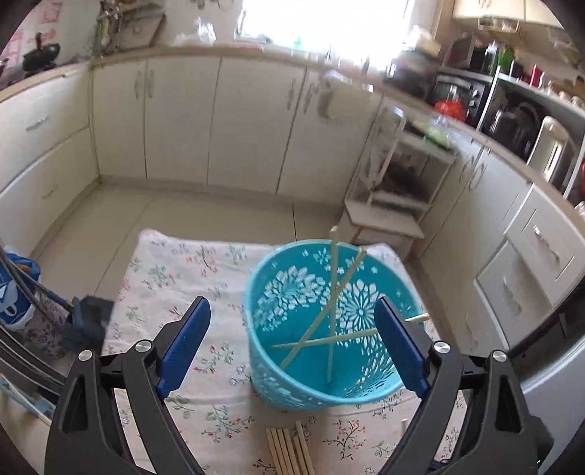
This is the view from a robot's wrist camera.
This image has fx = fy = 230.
The distance between the lens and pixel [345, 420] is 20.3 centimetres.
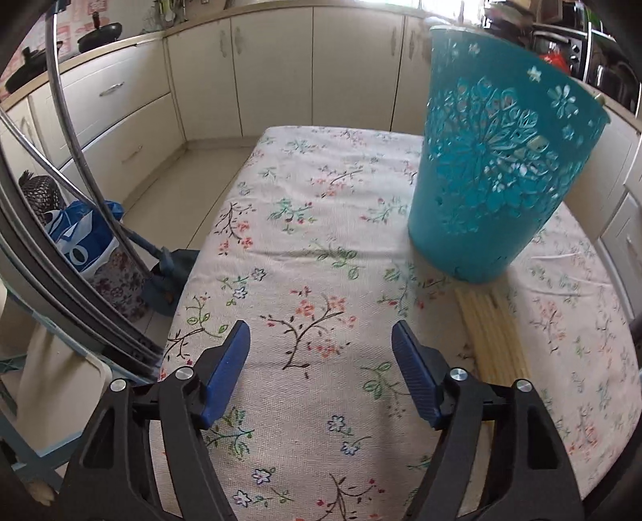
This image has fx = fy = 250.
The distance between the lens and pixel [297, 265] is 16.8 centimetres.
